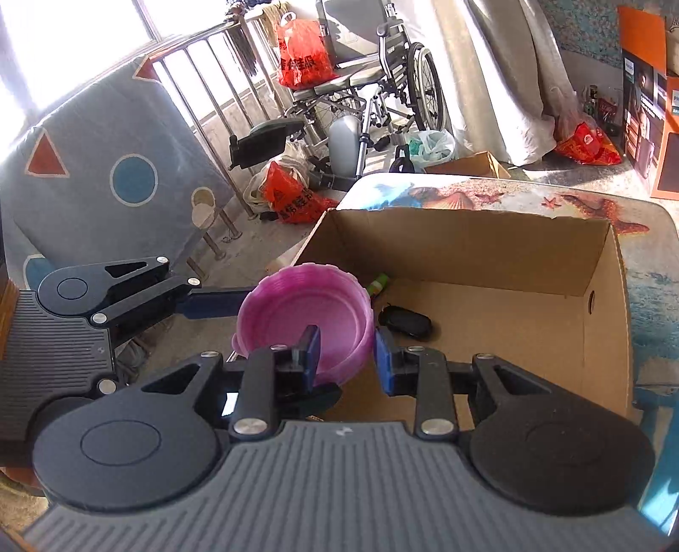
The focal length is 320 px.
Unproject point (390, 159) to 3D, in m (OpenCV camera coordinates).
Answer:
(0.233, -0.524, 1.566)

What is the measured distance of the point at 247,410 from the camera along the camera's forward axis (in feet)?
0.204

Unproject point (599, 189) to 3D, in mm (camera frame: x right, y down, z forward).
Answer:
(1013, -285, 944)

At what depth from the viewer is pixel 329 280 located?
6.25 inches

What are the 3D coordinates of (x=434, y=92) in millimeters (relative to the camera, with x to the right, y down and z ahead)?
(419, -784, 1293)

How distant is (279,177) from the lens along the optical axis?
1.326 m

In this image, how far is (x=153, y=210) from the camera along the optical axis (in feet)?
3.820

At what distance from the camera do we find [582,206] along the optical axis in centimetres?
38.6

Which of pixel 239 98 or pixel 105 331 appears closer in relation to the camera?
pixel 105 331

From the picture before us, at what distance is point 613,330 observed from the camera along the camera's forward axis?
18.5cm

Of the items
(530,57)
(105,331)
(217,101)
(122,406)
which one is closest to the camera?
(122,406)

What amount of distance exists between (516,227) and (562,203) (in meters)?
0.214

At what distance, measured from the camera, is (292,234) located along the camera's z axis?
1400mm

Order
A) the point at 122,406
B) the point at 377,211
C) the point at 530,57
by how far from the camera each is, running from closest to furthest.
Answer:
the point at 122,406 → the point at 377,211 → the point at 530,57

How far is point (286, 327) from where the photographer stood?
162mm

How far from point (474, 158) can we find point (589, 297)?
105.4 centimetres

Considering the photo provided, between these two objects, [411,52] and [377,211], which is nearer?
[377,211]

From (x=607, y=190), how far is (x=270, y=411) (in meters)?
1.410

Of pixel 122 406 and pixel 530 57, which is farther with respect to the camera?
pixel 530 57

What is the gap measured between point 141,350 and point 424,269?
4.247ft

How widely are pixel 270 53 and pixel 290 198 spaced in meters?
1.040

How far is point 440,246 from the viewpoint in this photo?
34.6cm

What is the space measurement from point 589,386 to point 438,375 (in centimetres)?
25.7
